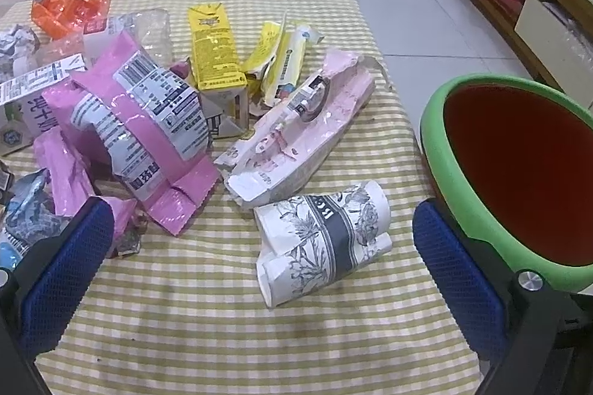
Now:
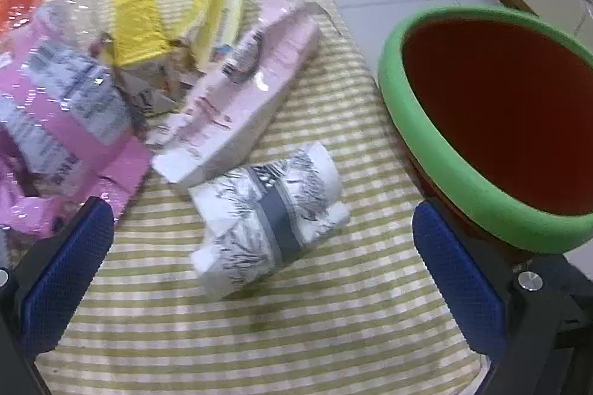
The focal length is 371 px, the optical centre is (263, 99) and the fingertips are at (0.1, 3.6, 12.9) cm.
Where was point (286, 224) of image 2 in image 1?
[345, 246]
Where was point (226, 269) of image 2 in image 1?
[292, 278]
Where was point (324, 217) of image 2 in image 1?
[373, 244]
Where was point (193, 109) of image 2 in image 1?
[268, 139]
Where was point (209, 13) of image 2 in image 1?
[278, 52]
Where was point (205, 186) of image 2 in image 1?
[269, 207]
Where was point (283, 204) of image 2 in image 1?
[345, 229]
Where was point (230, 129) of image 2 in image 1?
[296, 161]
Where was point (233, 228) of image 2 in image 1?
[302, 244]
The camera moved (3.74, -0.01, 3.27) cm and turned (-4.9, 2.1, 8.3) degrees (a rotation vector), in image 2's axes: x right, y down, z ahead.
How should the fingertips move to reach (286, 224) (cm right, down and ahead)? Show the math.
In image 1: (345, 246)
Lens distortion: too large to triangulate
Depth by eye ≈ 16.6 cm
Right of the camera ≈ 1.1 cm
Down from the camera ≈ 5.9 cm
From the fingertips = (right, down, depth) - fingertips = (1.1, 5.9, 16.6) - (0.1, 3.6, 12.9) = (1.0, 2.3, 3.7) cm
Would the fingertips close on that exact spot? no
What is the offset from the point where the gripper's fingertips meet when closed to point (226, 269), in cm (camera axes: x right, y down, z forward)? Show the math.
In image 1: (292, 278)
Lens distortion: too large to triangulate
Depth by eye ≈ 15.3 cm
Right of the camera ≈ -1.7 cm
Down from the camera ≈ 7.6 cm
From the fingertips = (right, down, depth) - fingertips = (-1.7, 7.6, 15.3) - (0.1, 3.6, 12.9) = (-1.8, 4.0, 2.4) cm
Would the fingertips close on that exact spot? no
